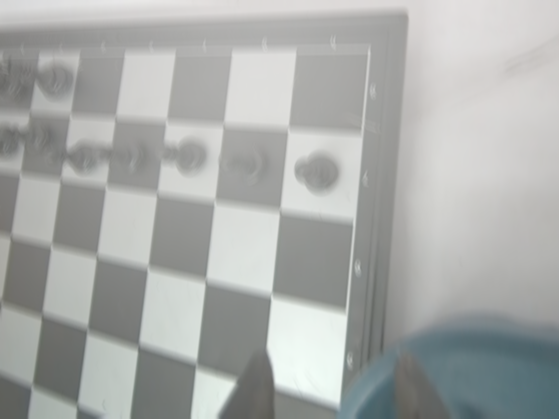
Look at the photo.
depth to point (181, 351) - 8.5 inches
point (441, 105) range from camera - 6.9 inches
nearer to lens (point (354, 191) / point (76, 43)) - Point (354, 191)
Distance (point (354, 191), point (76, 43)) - 7.6 inches
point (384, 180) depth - 6.6 inches
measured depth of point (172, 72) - 8.6 inches
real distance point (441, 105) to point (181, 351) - 6.5 inches
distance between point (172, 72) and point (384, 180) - 5.0 inches
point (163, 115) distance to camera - 8.7 inches
